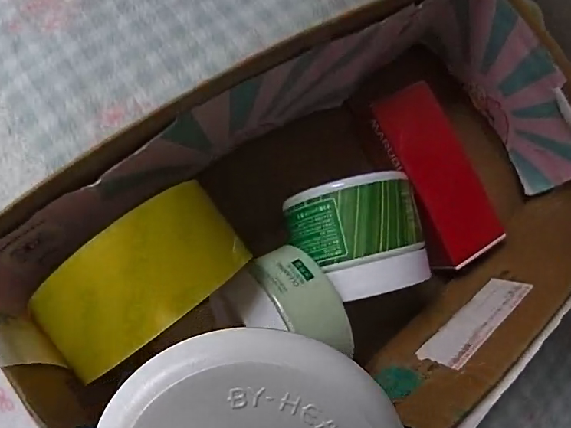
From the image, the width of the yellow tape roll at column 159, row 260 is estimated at 42 mm.
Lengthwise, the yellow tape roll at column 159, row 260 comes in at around 85 mm.
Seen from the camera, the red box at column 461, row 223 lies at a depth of 248 mm.
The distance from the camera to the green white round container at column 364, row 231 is 211 mm.
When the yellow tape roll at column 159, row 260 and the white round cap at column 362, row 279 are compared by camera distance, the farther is the white round cap.
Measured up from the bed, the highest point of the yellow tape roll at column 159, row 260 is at 90 mm.
